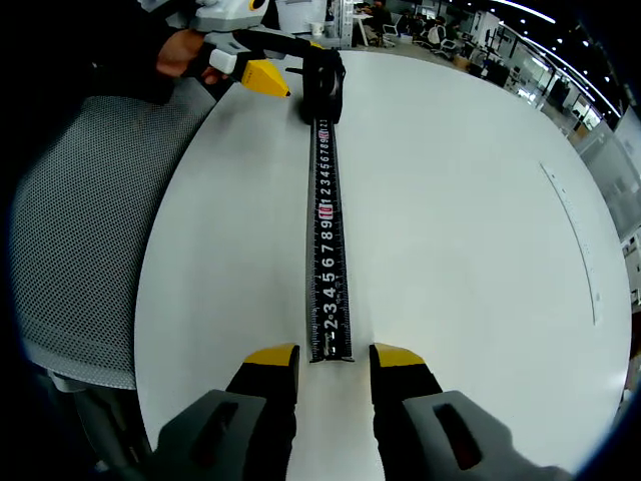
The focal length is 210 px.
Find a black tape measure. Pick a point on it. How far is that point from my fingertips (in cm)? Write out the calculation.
Where the fingertips would meet: pixel (334, 343), depth ≈ 12.5 cm
Black tape measure: pixel (331, 333), depth ≈ 11.9 cm
Ahead = object depth - fingertip depth = 11.9 - 12.5 = -0.6 cm
Right of the fingertips ≈ -0.2 cm
Down from the fingertips ≈ -1.0 cm
Distance = √(ahead² + right² + down²) = √((-0.6)² + (-0.2)² + (-1.0)²) = 1.2 cm
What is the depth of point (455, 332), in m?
0.129
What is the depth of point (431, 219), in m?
0.168
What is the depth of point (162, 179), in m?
0.210
